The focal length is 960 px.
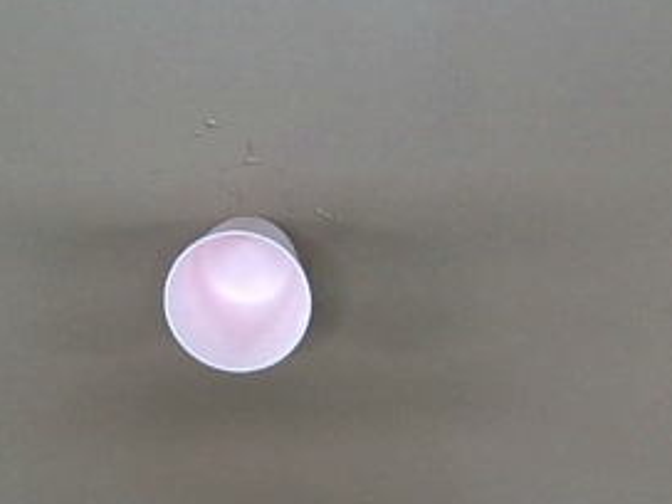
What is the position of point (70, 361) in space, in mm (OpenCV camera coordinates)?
(-164, 69, 592)

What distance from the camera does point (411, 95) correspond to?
55.4cm

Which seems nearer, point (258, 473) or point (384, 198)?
point (384, 198)

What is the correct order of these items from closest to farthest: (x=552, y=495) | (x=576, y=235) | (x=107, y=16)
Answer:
(x=107, y=16), (x=576, y=235), (x=552, y=495)

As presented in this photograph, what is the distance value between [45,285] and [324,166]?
0.182 metres

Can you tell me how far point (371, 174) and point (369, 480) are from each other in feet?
0.661

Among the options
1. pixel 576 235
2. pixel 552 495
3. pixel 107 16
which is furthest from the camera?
pixel 552 495

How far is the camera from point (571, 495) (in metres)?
0.626

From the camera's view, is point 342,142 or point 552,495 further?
point 552,495

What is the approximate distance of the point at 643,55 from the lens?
0.552 m

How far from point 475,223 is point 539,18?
0.398 ft

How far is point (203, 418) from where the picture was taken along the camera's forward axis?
60.4 centimetres

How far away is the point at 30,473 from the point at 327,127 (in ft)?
0.956

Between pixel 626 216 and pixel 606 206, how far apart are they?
14 millimetres

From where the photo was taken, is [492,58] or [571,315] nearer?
[492,58]

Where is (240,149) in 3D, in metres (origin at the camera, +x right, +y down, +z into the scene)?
(-0.054, -0.058, 0.560)

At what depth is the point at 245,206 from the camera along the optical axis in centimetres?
57.0

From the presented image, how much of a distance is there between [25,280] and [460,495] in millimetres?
308

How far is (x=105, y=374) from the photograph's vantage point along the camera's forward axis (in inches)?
23.42

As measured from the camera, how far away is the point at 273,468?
614 millimetres

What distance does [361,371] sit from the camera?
1.965 ft

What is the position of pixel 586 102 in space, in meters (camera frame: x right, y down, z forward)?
(0.145, -0.085, 0.558)

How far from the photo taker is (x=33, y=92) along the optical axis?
548 mm
